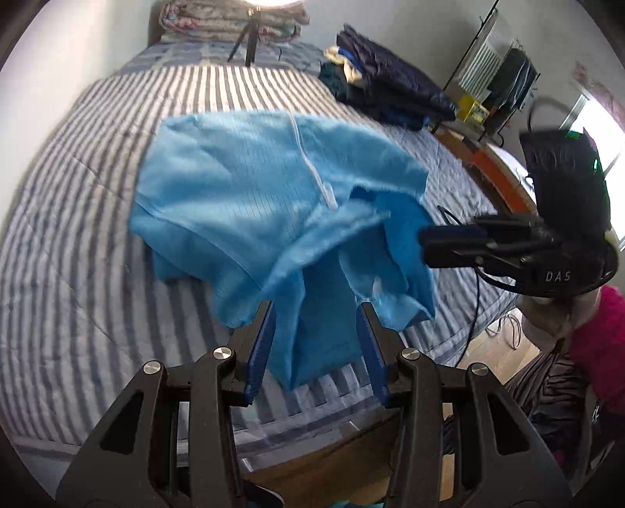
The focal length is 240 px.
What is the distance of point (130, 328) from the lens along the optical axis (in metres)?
0.147

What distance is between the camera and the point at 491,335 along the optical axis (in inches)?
29.58

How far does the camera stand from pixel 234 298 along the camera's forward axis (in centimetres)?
17.9

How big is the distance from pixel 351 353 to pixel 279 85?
23.93 inches

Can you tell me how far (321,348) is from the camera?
175 mm

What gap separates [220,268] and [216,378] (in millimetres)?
130

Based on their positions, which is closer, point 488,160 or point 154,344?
point 154,344

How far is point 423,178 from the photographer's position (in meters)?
0.306

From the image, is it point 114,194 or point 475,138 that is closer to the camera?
point 114,194

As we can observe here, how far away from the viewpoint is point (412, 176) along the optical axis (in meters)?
0.303

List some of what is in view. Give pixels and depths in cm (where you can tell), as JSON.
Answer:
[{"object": "blue garment", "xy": [273, 195], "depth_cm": 21.7}, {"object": "bedspread", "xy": [77, 242]}, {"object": "window", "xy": [597, 117]}]

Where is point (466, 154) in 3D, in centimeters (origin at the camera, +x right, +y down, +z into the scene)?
(134.9, -83.0, 169.5)

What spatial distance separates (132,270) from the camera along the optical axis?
173 millimetres

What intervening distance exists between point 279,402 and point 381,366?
13.3cm

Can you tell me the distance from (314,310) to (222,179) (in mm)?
151

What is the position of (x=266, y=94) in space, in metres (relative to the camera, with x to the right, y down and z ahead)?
(-0.102, -0.338, 0.445)

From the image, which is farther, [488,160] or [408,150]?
[488,160]

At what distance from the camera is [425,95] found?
17.65 inches
